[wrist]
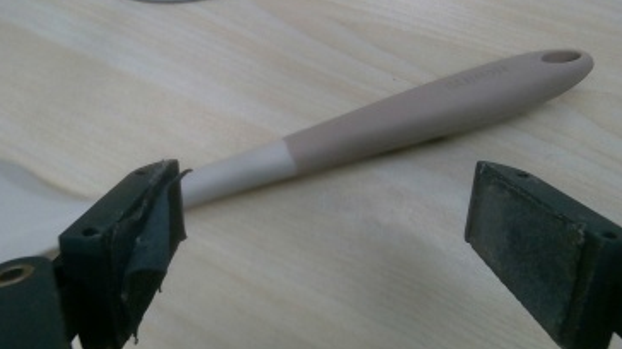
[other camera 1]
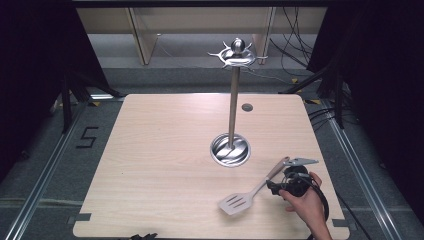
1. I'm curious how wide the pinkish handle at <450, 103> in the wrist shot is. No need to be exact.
0.02 meters
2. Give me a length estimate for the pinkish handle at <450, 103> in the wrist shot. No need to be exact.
0.12 meters
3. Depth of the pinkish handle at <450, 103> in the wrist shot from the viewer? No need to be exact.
0.14 meters
